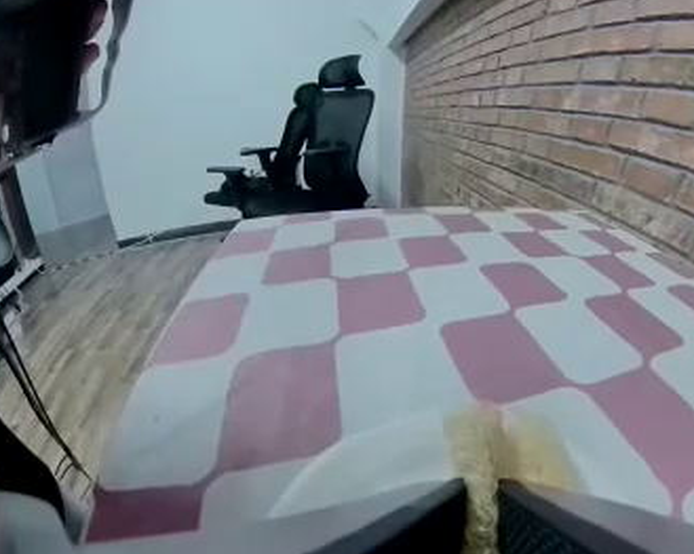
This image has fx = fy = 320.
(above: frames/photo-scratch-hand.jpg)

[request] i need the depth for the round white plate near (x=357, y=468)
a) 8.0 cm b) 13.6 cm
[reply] b
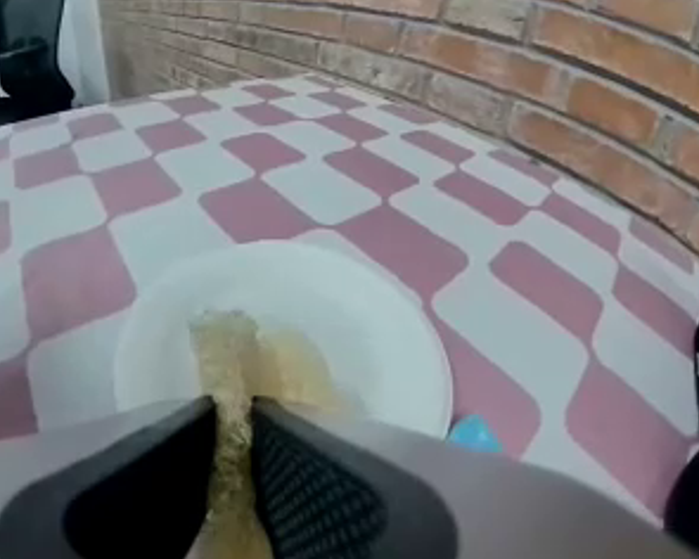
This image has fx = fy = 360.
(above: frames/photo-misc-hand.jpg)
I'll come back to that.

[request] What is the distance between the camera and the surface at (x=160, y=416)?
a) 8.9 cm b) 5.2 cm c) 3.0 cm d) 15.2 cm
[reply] a
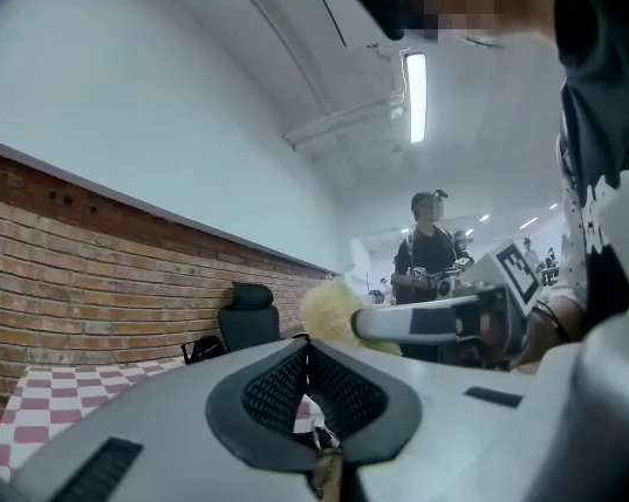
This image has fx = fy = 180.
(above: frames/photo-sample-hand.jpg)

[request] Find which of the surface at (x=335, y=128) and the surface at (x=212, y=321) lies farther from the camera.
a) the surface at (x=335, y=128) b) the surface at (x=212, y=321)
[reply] a
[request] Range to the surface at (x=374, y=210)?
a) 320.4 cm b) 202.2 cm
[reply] a
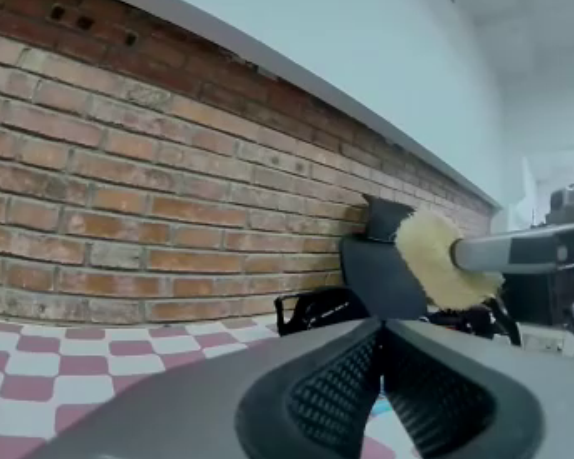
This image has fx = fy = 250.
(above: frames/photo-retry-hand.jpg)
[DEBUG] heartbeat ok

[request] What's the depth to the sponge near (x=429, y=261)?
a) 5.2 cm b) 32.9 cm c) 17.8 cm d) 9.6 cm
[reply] c
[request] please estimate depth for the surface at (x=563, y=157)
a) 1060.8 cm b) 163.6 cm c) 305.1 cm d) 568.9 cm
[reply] b
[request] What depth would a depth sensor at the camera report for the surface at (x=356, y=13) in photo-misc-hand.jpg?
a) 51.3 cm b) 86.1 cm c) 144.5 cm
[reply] a
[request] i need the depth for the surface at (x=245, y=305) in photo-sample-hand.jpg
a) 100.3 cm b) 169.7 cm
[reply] a
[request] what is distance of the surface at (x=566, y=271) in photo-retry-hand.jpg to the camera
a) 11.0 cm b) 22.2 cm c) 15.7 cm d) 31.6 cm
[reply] a
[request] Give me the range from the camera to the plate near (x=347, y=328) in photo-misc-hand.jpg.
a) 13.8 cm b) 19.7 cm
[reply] b
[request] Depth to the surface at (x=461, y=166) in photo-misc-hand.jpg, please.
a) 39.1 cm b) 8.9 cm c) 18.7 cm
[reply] a
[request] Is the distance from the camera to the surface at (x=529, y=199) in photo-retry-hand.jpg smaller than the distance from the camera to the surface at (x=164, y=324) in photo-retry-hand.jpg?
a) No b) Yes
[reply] a
